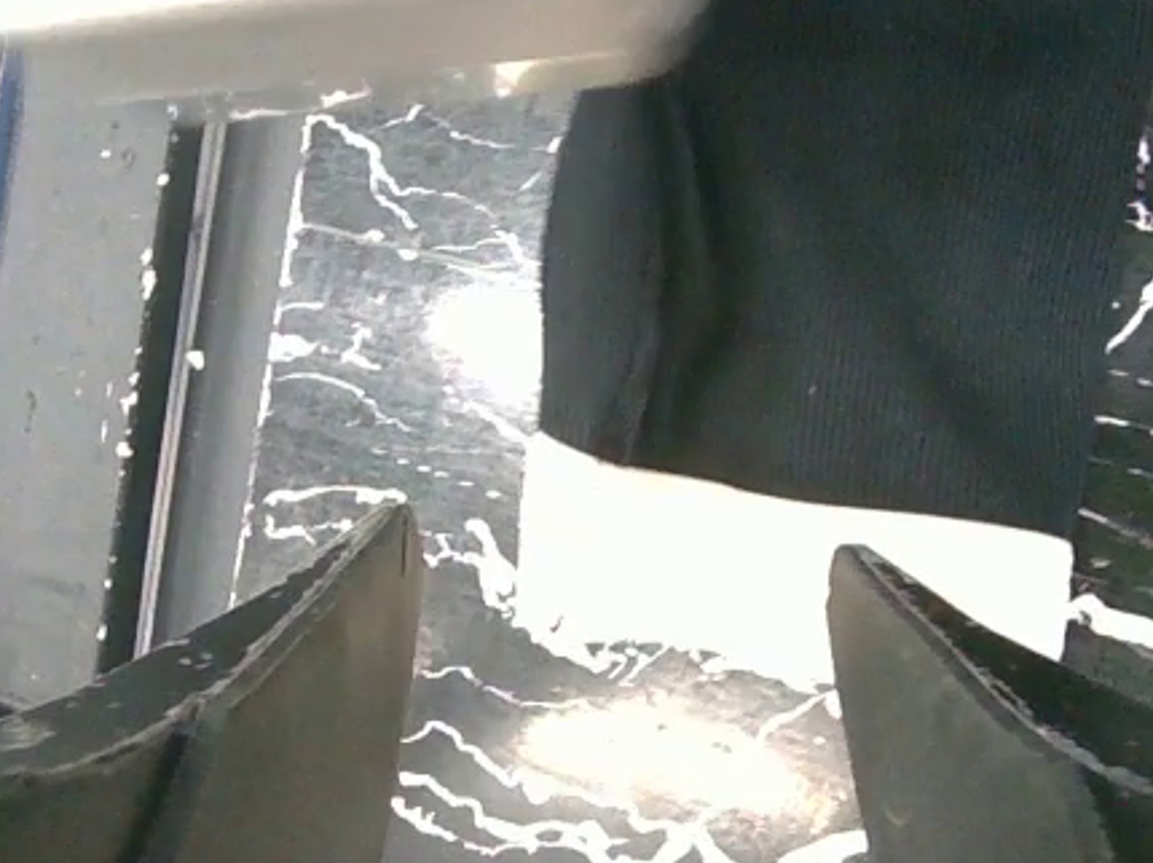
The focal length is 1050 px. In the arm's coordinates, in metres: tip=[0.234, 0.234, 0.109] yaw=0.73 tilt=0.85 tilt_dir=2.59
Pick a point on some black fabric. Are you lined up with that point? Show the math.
Black fabric: at (832, 239)
Spot straight below the gripper: (755, 486)
Gap right in the picture ~ 0.017 m
Gap up in the picture ~ 0.057 m
Picture right, in the arm's axes = (cos(yaw), sin(yaw)) = (cos(0.73), sin(0.73)) = (0.745, 0.667)
Picture up, in the arm's axes = (-sin(yaw), cos(yaw)) = (-0.667, 0.745)
Move = gap right * picture right + gap up * picture up = 0.017 * (0.745, 0.667) + 0.057 * (-0.667, 0.745) = (-0.025, 0.054) m
Goal = tip + move = (0.234, 0.234) + (-0.025, 0.054) = (0.209, 0.288) m
Length of the move = sqrt((-0.025)**2 + 0.054**2) = 0.060 m
Lined up (within 0.02 m)? 0.060 >= 0.02, so no
